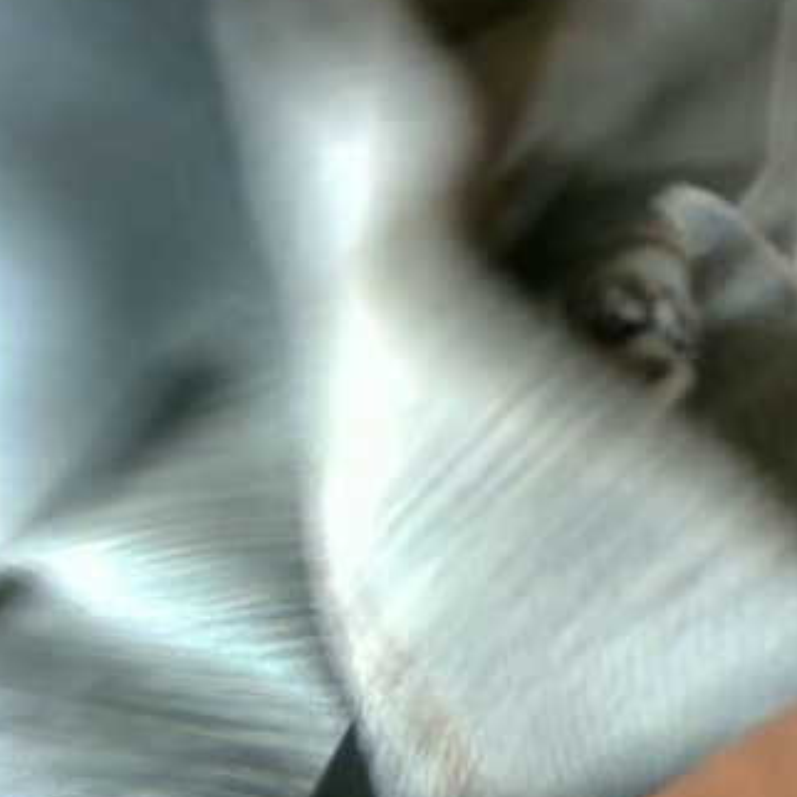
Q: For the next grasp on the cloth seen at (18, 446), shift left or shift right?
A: Left, judging by the image.
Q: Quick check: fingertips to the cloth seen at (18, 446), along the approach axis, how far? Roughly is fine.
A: Close to 7 cm.
